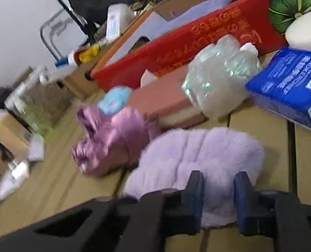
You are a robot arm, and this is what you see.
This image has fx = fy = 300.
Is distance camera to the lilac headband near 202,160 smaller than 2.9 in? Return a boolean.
False
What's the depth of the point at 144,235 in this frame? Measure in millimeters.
73 mm or so.
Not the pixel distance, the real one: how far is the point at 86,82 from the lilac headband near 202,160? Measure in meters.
0.532 m
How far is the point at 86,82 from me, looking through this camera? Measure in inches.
Estimated at 25.6 in.
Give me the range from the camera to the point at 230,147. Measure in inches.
6.3 in or so.
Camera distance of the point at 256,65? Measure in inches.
9.1 in.
